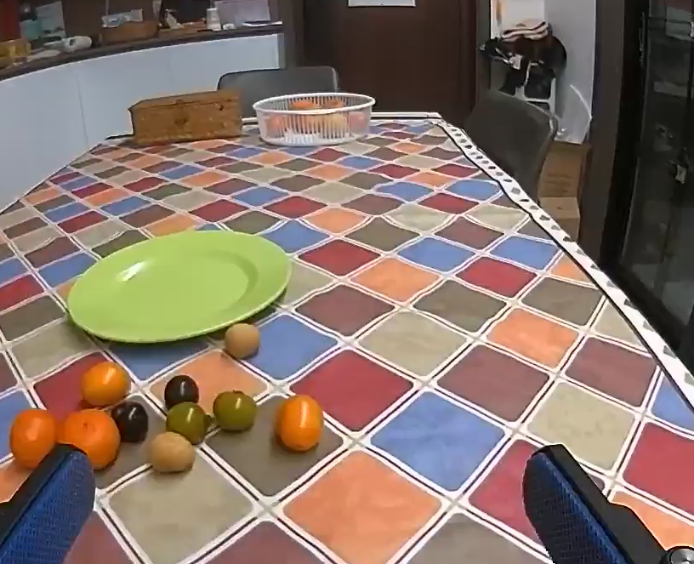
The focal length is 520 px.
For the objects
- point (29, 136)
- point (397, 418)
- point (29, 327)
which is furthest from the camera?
point (29, 136)

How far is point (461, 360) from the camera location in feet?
1.271

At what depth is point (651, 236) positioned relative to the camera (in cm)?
172.0

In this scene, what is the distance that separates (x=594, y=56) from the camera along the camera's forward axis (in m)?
1.736

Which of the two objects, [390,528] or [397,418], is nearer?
[390,528]

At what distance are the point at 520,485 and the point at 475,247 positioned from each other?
329 mm

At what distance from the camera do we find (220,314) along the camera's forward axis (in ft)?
1.395

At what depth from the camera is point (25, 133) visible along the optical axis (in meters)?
1.514

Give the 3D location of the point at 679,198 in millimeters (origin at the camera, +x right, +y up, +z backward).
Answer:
(1141, 286, -1522)

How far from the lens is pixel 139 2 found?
200.4 cm

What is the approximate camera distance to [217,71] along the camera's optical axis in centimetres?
195.7

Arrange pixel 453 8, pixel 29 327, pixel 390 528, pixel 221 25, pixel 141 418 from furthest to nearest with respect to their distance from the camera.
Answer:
pixel 453 8 > pixel 221 25 > pixel 29 327 > pixel 141 418 > pixel 390 528

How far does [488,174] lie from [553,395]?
52.2cm

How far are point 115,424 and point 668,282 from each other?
183.9 centimetres

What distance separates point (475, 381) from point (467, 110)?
7.866 feet

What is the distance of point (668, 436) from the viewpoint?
0.299 metres

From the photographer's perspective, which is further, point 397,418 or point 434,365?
point 434,365

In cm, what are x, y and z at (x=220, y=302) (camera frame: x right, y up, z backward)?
(-11.2, -1.8, -45.8)

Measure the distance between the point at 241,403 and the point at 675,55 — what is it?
1.814 meters

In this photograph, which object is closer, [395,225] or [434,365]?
[434,365]

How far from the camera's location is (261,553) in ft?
0.788

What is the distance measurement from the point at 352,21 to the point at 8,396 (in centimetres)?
239.4

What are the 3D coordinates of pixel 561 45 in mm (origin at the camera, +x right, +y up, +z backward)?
(943, 1018, -1975)
